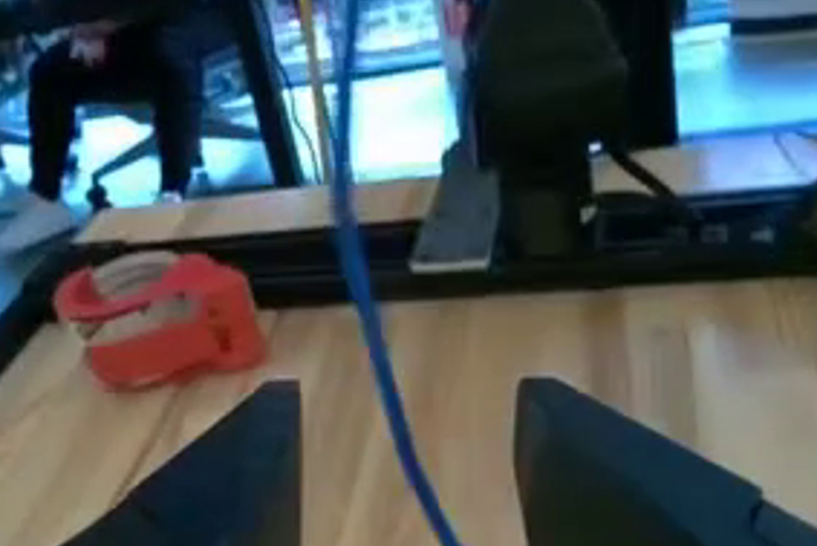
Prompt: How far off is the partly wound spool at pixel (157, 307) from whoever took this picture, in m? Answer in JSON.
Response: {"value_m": 0.558}

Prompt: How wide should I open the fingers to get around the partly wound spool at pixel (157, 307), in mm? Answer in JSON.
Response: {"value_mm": 110}

